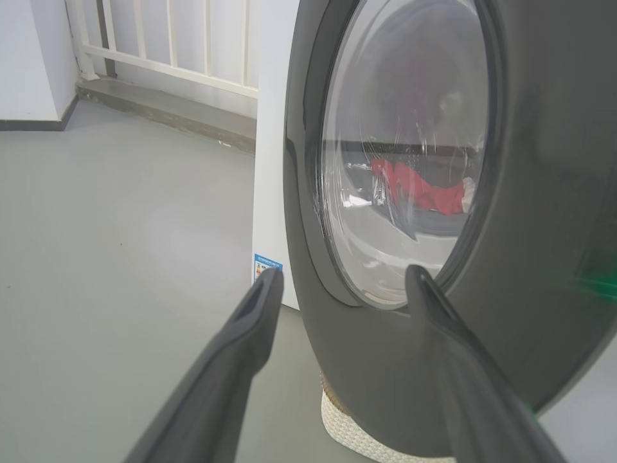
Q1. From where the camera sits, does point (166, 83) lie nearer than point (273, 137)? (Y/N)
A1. N

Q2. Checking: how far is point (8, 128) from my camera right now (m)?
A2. about 1.37m

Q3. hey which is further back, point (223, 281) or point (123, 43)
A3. point (123, 43)

